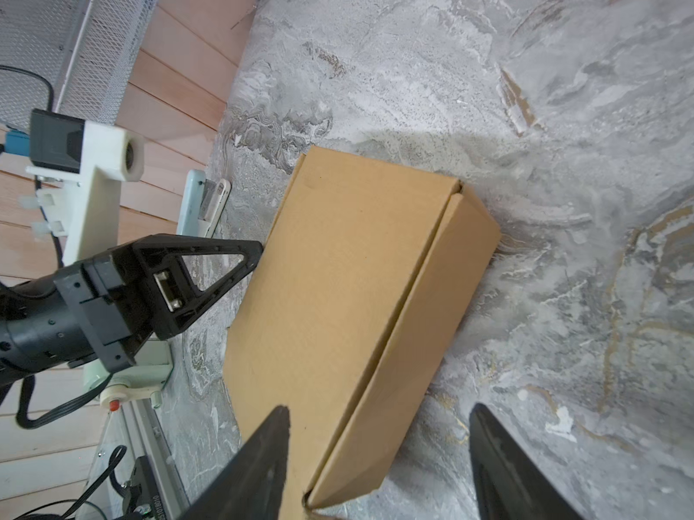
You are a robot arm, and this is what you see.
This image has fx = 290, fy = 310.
Is the gripper lined up with the box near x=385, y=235 to within 2 cm? Format: JSON
Answer:
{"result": false}
Along the approach direction, how far must the gripper still advance to reach the box? Answer in cm. Format: JSON
Answer:
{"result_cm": 6.6}
